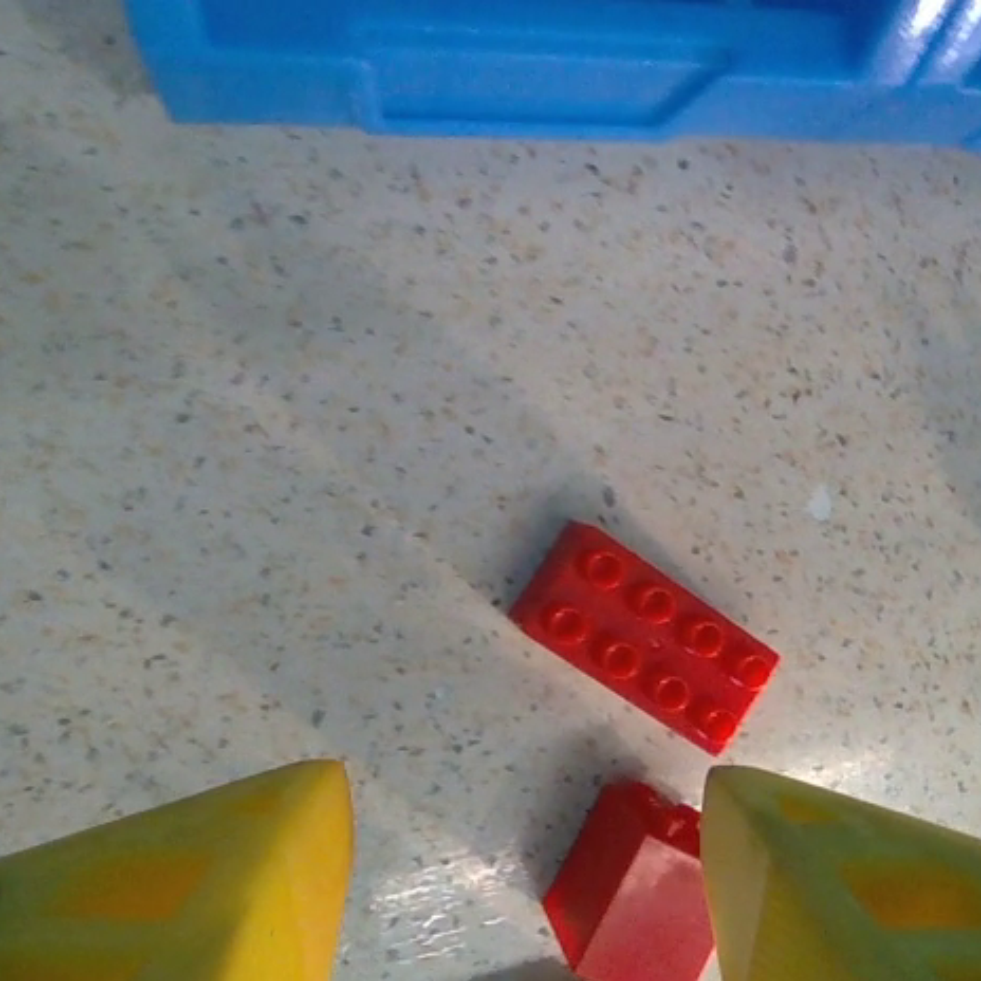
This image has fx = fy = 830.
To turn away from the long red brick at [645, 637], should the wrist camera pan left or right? left
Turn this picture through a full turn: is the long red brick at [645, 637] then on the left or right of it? right
